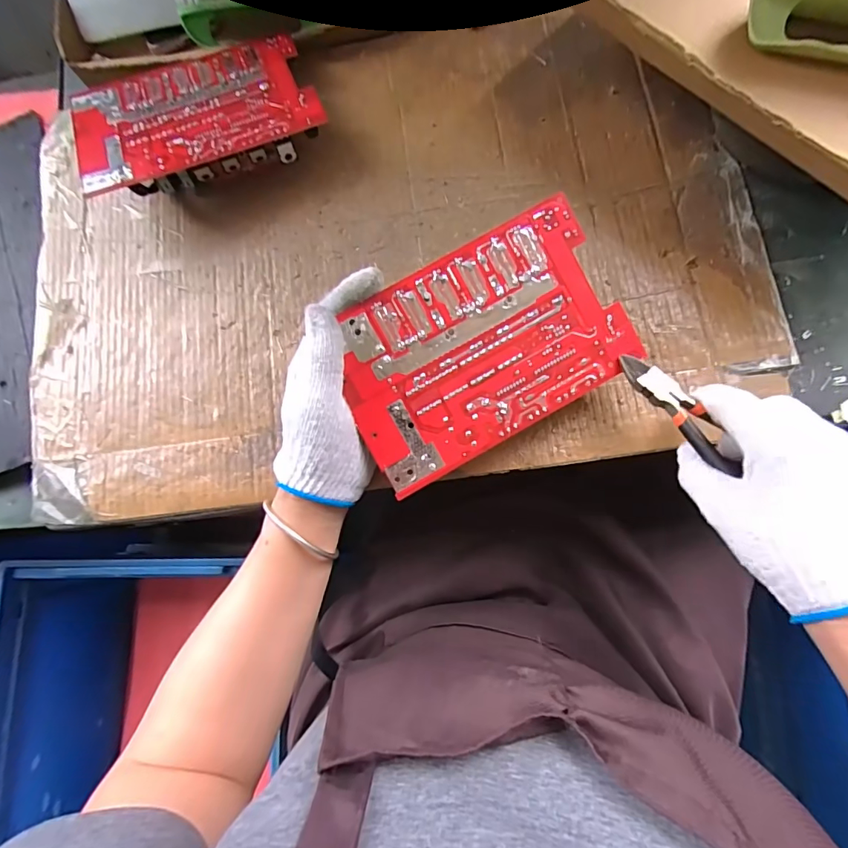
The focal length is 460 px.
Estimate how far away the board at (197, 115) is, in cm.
39.7
